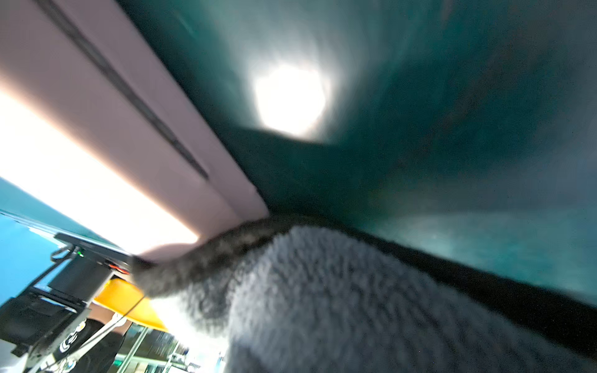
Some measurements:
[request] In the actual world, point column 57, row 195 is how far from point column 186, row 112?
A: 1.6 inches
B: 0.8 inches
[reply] A
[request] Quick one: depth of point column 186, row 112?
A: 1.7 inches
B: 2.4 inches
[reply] B
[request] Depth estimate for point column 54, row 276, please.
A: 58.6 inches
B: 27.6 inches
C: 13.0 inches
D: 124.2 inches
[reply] C
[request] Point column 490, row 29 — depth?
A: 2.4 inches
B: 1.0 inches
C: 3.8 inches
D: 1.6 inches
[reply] D
